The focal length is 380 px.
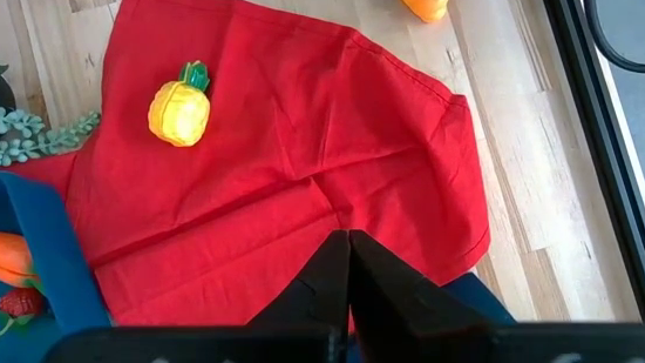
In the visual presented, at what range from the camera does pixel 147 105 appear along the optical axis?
353 millimetres

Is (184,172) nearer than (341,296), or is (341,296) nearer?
(341,296)

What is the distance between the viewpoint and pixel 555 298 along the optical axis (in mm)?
368

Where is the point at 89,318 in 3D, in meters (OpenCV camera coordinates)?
(-0.196, 0.116, 0.314)

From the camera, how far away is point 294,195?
0.350 metres

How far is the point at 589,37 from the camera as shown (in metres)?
0.365

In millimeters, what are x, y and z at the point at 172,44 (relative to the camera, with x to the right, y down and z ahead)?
(-143, -132, 359)

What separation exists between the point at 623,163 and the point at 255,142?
34.7cm

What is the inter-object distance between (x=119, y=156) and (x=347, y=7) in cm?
26.0

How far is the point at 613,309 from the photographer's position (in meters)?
0.371

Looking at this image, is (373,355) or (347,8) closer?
(373,355)

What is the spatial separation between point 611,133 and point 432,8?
20.9 centimetres

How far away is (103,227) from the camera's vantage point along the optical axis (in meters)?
0.345

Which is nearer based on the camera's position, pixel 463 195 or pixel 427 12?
pixel 463 195

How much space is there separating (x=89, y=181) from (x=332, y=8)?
282 millimetres

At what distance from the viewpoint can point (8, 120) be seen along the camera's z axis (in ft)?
0.996

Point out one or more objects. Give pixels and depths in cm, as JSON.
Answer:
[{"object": "red cloth", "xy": [284, 155], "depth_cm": 34.1}]

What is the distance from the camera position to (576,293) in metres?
0.369
